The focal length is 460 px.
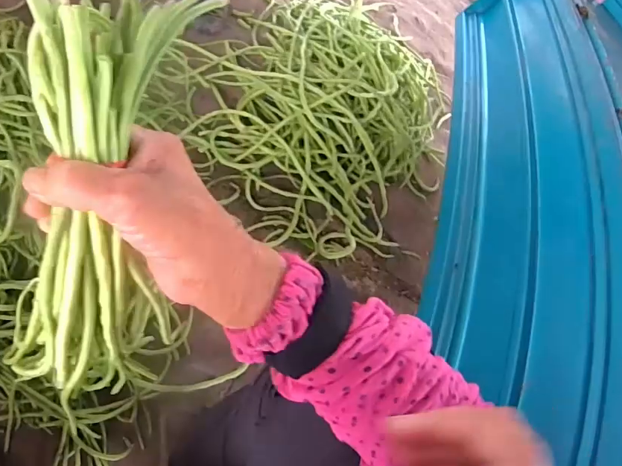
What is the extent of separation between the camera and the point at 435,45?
1.395 m

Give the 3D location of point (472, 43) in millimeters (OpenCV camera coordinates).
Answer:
(357, -375, 851)

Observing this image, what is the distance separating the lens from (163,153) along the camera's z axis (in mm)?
229

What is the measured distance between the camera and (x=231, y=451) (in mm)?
422

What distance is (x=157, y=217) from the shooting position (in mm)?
202

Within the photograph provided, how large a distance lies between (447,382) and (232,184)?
2.244 ft

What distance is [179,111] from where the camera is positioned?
0.861 metres

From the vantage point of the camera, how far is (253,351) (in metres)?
0.236

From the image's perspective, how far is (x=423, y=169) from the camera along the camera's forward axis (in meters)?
1.103

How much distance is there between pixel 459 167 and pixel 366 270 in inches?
13.25

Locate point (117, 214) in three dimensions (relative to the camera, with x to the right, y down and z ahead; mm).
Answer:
(-88, -9, 197)

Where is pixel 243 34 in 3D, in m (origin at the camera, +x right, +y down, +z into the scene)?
(-0.137, -0.466, 1.001)

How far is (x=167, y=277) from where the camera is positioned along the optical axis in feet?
0.725

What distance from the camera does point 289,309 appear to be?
226mm
